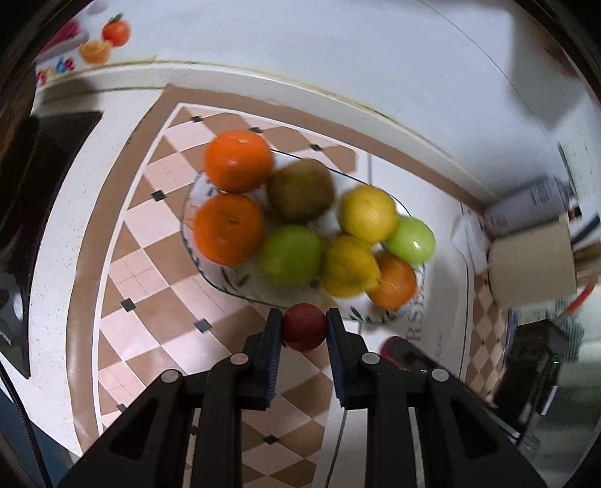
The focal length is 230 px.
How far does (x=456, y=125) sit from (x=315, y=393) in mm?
423

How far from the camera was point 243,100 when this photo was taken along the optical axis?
0.271 m

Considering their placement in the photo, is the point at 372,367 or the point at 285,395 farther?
the point at 285,395

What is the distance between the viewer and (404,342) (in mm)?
171

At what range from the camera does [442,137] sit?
295 millimetres

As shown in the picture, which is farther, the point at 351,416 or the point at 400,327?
the point at 400,327

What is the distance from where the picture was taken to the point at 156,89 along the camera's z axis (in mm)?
234

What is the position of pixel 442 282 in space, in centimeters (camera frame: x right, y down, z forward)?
(21.8, 4.4, 31.0)

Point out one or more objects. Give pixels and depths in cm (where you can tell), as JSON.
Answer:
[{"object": "dark appliance", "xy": [38, 188]}, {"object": "glass plate", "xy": [216, 271]}, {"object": "white wall", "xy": [338, 56]}, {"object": "kiwi", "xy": [301, 190], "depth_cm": 19.5}, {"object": "dark red fruit", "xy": [303, 327], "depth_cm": 10.9}, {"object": "cardboard box", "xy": [533, 263]}]

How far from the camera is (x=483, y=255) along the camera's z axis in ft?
1.160

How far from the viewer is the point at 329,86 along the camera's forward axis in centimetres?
25.9

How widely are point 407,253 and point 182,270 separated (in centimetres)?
23.7

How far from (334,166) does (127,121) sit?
12.09 inches

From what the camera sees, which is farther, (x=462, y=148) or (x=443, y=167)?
(x=443, y=167)

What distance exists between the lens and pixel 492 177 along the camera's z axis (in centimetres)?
33.6

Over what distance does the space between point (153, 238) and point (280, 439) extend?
0.840ft

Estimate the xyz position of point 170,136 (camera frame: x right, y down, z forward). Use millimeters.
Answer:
(-167, -151, 230)

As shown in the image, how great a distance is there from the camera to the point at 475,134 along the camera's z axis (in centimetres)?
26.0
